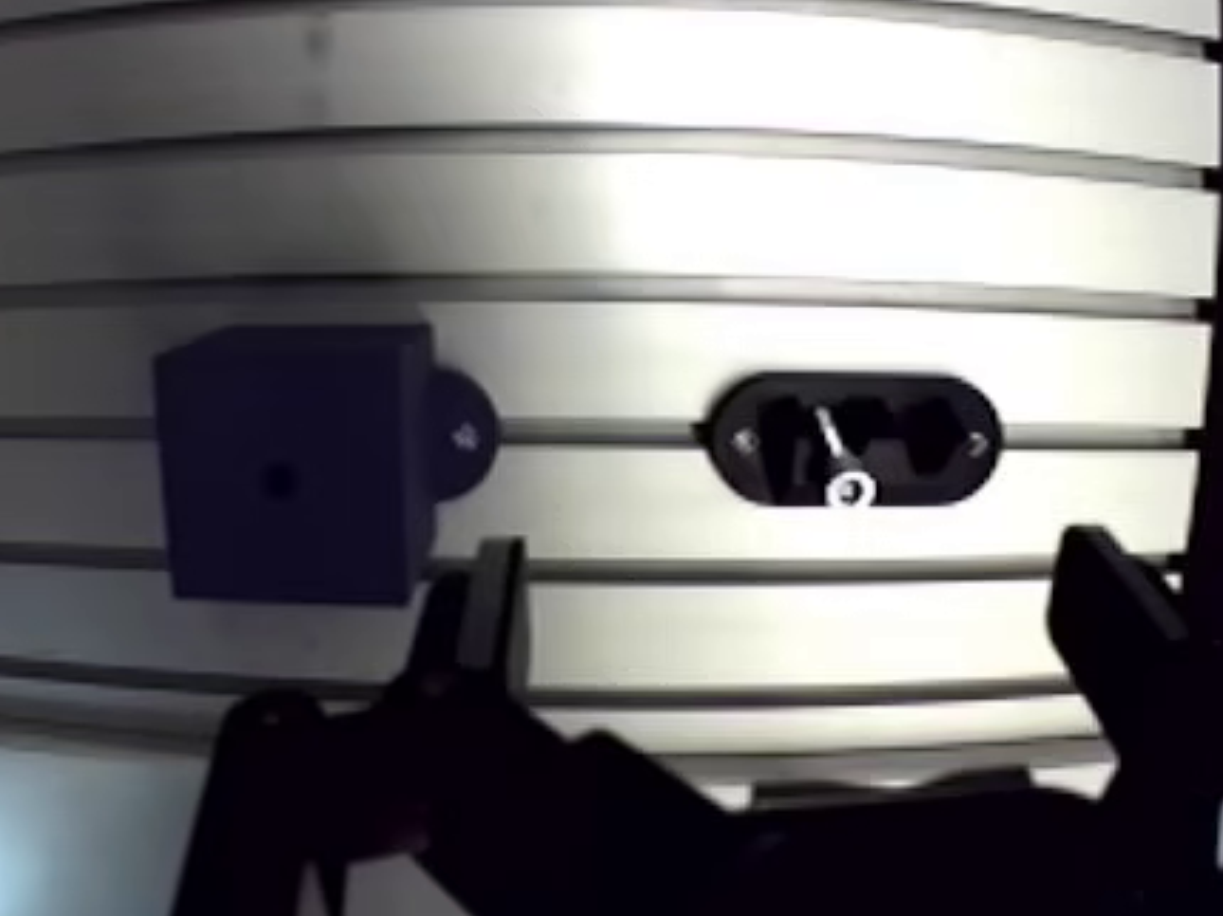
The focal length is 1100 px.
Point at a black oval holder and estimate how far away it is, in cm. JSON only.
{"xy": [860, 439], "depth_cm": 34.2}
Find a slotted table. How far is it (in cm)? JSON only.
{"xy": [883, 200], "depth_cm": 35.7}
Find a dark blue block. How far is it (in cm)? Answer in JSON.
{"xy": [291, 459], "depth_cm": 30.3}
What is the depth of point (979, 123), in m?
0.35
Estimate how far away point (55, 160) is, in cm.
35.5
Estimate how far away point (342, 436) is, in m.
0.30
